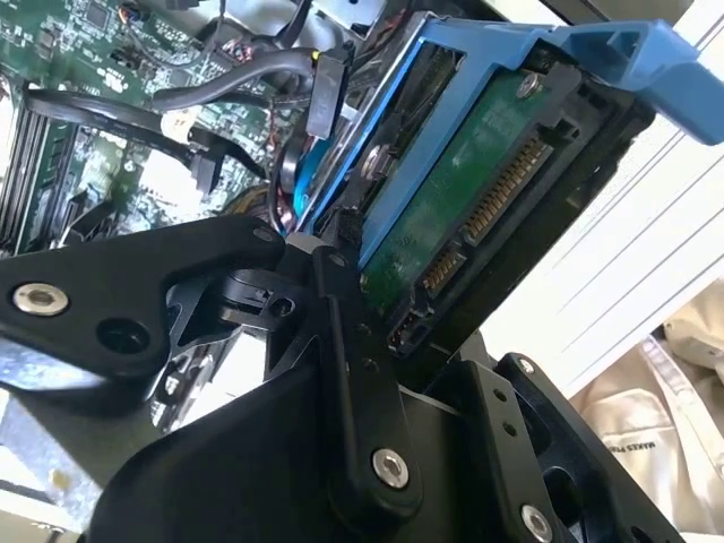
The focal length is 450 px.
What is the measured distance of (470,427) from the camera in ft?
0.29

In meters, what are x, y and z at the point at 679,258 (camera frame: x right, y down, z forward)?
(0.281, -0.011, 0.390)

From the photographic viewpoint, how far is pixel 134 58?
0.980ft

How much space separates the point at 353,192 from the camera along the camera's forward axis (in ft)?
0.54

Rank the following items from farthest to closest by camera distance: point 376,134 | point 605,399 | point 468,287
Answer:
point 605,399, point 376,134, point 468,287

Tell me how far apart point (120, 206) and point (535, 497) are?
0.36m

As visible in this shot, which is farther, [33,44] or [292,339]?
[33,44]

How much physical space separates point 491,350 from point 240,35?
1.148 feet

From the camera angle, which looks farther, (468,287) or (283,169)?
(283,169)

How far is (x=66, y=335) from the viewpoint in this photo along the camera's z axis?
0.06m

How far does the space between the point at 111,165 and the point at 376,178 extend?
0.886 feet

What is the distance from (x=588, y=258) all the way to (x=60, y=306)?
1.341 feet

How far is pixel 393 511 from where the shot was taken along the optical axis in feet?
0.19

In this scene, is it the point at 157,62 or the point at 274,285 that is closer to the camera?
the point at 274,285

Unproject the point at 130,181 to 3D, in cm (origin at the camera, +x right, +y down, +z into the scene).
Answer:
(-17.6, -6.8, 34.1)

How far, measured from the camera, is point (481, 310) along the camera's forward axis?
10.2 cm

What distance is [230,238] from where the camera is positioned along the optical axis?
9.8cm

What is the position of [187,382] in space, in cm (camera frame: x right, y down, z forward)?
(-14.4, 9.3, 37.0)

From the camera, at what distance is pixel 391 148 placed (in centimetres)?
14.9

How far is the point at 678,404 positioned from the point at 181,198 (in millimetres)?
586

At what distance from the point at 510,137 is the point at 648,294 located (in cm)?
40.0

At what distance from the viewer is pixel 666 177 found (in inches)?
13.87

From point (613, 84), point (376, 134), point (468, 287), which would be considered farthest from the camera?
point (376, 134)
